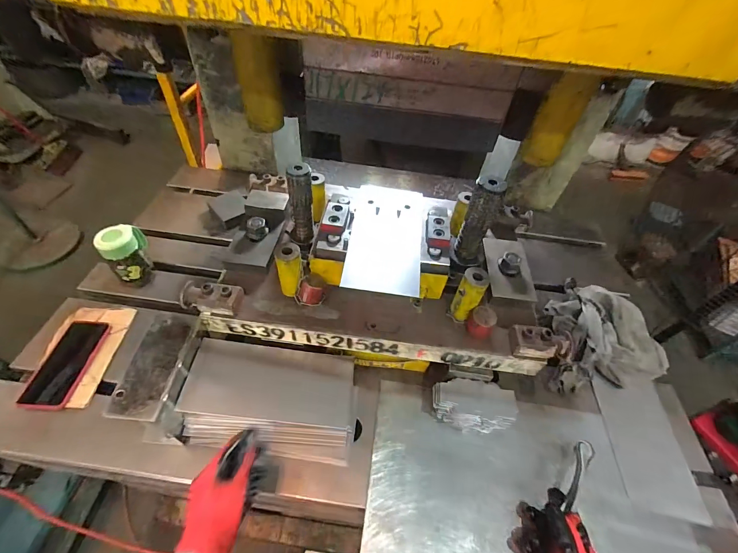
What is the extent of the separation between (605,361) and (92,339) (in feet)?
3.196

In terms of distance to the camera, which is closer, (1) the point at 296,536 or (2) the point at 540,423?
(2) the point at 540,423

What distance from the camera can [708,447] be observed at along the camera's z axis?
91.2 centimetres

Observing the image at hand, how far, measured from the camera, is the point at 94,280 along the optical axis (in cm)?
78.3

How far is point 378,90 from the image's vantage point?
360 millimetres

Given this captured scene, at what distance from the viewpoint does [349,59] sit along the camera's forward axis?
34.3 cm

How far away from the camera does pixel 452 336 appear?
568 mm

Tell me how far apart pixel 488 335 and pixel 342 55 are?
44.7 cm

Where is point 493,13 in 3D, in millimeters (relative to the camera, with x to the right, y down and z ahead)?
(45, -96, 124)

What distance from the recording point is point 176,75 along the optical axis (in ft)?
3.458

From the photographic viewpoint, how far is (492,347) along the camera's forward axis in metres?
0.552

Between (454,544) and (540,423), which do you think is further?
(540,423)

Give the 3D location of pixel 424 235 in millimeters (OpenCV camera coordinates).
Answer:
(97, -71, 588)

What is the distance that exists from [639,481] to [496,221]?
52.2cm

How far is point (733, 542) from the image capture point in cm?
52.6

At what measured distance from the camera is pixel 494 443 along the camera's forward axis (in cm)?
58.2

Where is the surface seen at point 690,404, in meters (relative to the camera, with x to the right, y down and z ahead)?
(1.931, 0.770, 2.041)

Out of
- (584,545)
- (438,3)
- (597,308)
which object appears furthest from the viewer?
(597,308)

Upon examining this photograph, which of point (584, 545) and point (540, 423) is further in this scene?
point (540, 423)

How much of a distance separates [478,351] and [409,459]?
8.32 inches

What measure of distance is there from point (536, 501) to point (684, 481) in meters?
0.267

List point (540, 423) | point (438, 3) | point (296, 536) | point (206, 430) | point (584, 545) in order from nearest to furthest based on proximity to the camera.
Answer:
point (438, 3)
point (584, 545)
point (206, 430)
point (540, 423)
point (296, 536)

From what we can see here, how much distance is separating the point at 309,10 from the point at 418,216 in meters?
0.505
